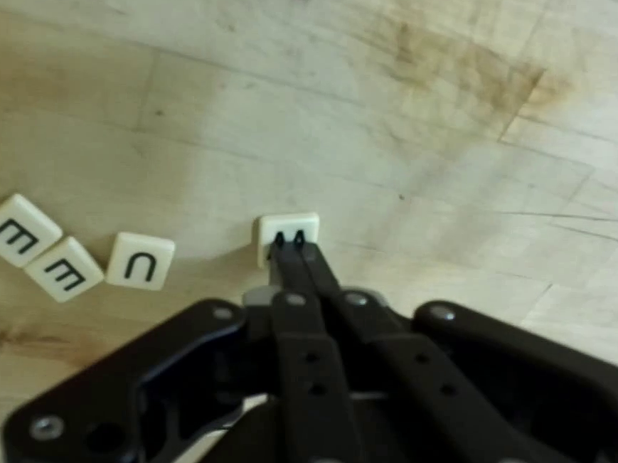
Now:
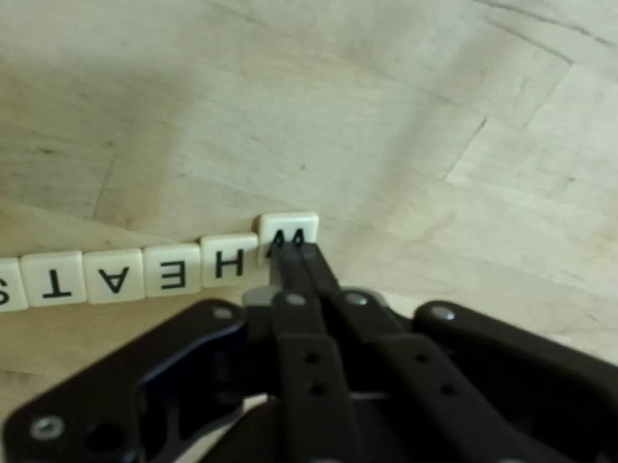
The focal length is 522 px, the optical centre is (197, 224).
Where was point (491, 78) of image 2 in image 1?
[556, 259]
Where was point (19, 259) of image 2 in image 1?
hidden
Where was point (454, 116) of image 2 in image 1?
[525, 285]
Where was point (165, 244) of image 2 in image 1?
hidden
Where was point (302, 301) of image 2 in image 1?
on the gripper
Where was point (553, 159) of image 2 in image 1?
[609, 302]
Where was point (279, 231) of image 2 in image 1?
moved
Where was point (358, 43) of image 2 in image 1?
[450, 251]
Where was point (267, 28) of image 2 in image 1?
[381, 251]
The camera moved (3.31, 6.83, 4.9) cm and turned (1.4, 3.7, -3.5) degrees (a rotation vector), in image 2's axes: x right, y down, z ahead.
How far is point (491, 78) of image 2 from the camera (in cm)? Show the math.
Same point in image 1: (556, 259)
Lens distortion: small
With the camera's turn undone = (556, 259) rotated by (-1.4, -3.7, 3.5) degrees = (506, 290)
Parallax in y = 290 - 78 = 212 px
Pixels from centre = 290 - 224 = 66 px
Depth = (focal length * move down - pixels from centre * move ahead) / parallax = (522 * 6.83 - 66 * 4.9) / 212 = (3565.26 - 323.4) / 212 = 3241.86 / 212 = 15.3 cm
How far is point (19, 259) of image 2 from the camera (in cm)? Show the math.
Same point in image 1: hidden, so can't triangulate
Depth by eye: about 16.1 cm
